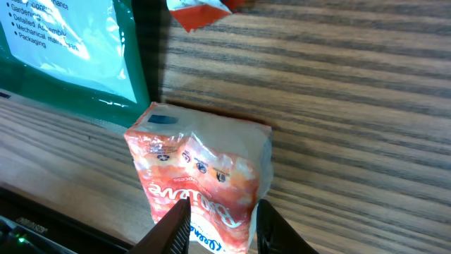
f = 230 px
How far the fingers are from the green pack in mm? No need to be exact.
Approximately 87 mm.
how far to the red packet near [196, 13] from the fingertips
In mm, please. No need to be exact.
Around 74 mm to the red packet near [196, 13].
